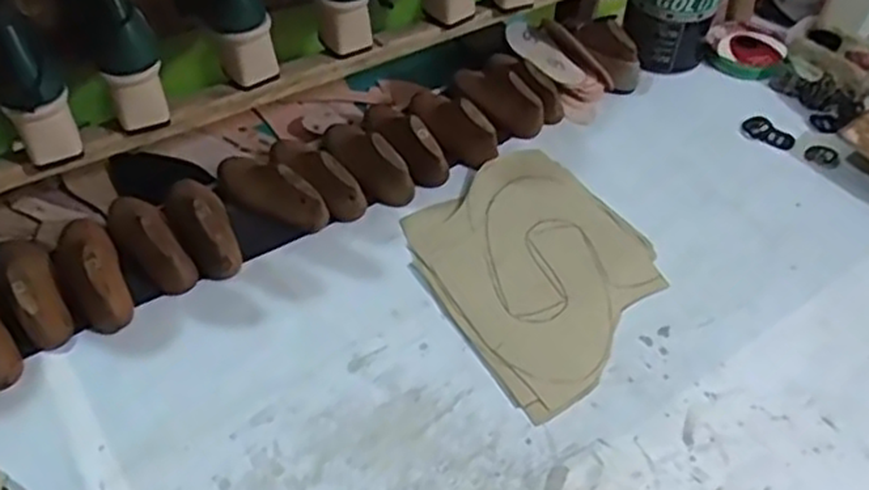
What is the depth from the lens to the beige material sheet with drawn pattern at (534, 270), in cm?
76.3
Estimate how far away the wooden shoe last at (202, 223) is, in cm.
75.6
